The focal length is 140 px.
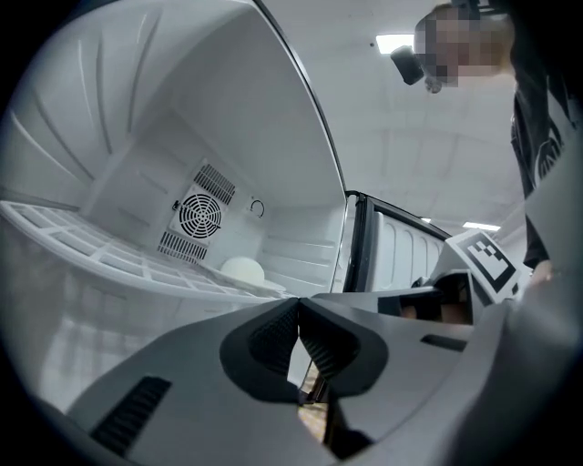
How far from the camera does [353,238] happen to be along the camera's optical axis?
26.7cm

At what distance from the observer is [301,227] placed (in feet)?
1.068

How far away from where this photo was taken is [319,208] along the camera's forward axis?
32.5cm

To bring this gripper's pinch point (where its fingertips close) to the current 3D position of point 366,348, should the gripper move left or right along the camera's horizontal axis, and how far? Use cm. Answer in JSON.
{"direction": "right", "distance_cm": 2.3}

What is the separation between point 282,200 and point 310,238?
12.8cm

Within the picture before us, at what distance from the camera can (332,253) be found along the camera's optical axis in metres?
0.269

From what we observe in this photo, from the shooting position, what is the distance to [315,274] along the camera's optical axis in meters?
0.264

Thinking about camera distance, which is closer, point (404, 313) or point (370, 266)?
point (404, 313)

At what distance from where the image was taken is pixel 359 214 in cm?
28.0

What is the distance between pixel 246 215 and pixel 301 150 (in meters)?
0.194

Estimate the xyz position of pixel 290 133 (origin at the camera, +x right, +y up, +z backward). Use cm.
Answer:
(-0.5, 15.2, -18.4)

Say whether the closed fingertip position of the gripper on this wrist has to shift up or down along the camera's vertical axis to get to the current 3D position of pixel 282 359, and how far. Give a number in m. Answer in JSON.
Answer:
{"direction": "down", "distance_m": 0.041}

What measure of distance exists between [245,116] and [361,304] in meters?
0.264

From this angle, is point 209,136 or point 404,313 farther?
point 209,136

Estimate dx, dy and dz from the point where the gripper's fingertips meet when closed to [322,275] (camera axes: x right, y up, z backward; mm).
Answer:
(48, -31, -149)

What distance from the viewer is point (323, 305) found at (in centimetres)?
9.0

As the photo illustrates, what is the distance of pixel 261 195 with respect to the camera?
1.143 feet

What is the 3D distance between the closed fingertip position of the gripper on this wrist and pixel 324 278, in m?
0.157

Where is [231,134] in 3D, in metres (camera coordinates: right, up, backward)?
(-0.106, 0.169, -0.196)

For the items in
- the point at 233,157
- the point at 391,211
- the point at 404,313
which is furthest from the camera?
the point at 391,211

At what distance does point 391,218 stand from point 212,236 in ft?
1.302

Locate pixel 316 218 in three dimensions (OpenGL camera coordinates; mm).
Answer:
(54, 32, -317)

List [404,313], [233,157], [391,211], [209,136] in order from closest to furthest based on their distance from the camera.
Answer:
[404,313]
[209,136]
[233,157]
[391,211]

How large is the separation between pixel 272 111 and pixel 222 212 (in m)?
0.205

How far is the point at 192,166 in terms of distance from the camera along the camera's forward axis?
201mm

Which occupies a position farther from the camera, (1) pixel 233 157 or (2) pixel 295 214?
(2) pixel 295 214

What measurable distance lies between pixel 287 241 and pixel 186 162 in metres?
0.264
